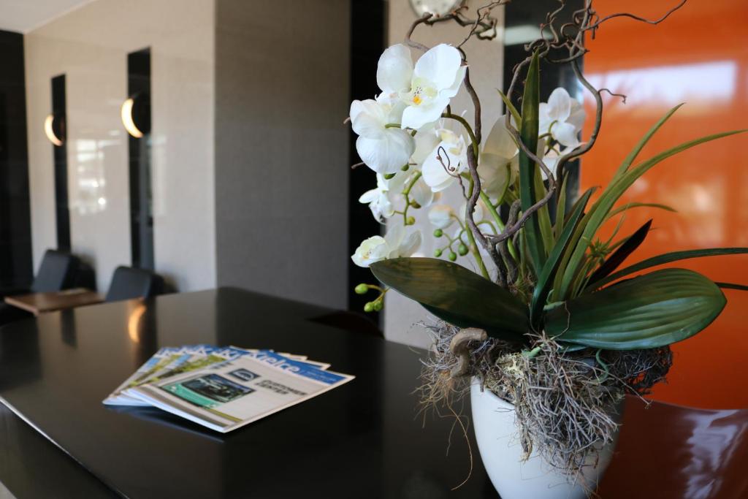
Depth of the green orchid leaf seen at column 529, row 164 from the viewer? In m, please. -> Depth: 0.943 metres.
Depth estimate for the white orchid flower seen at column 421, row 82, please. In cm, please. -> Roughly 91.2 centimetres.
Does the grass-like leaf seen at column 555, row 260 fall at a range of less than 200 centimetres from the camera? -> yes
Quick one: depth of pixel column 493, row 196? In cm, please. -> About 101.3 centimetres from the camera.
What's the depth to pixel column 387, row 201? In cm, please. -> Maybe 104.4 centimetres.
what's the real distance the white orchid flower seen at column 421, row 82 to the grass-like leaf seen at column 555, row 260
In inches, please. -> Roughly 9.2 inches in a straight line.
